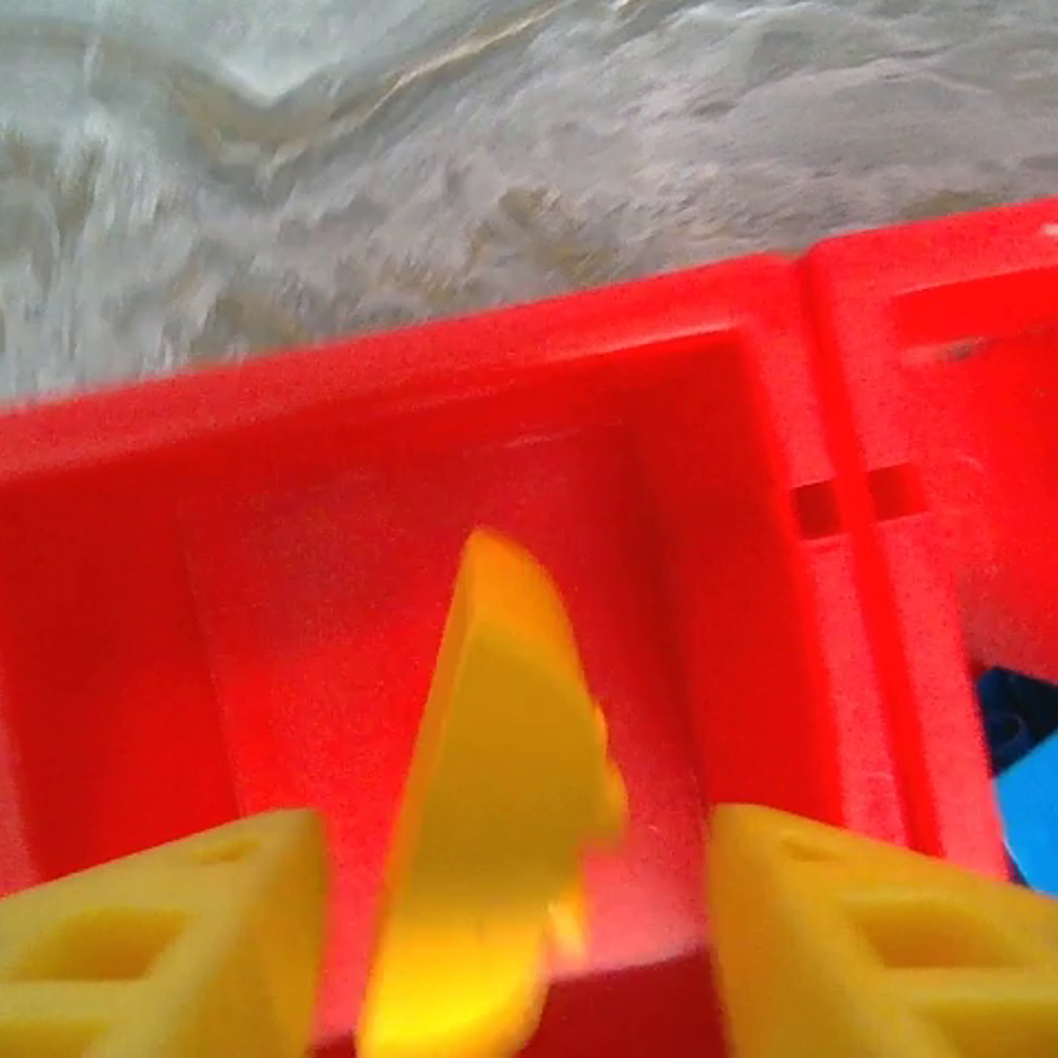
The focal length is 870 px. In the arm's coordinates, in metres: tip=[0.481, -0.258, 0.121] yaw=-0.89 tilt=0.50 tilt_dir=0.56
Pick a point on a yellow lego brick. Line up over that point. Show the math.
Yellow lego brick: pixel (494, 772)
Spot straight below the gripper: (511, 851)
Gap right in the picture: about -0.002 m
Gap up in the picture: about 0.010 m
Picture right, in the arm's axes = (cos(yaw), sin(yaw)) = (cos(-0.89), sin(-0.89)) = (0.629, -0.777)
Picture up, in the arm's axes = (-sin(yaw), cos(yaw)) = (0.777, 0.629)
Move = gap right * picture right + gap up * picture up = -0.002 * (0.629, -0.777) + 0.010 * (0.777, 0.629) = (0.007, 0.008) m
Goal = tip + move = (0.481, -0.258) + (0.007, 0.008) = (0.488, -0.250) m
Distance to move = sqrt(0.007^2 + 0.008^2) = 0.011 m
Already lined up (within 0.02 m)? 0.011 < 0.02, so yes
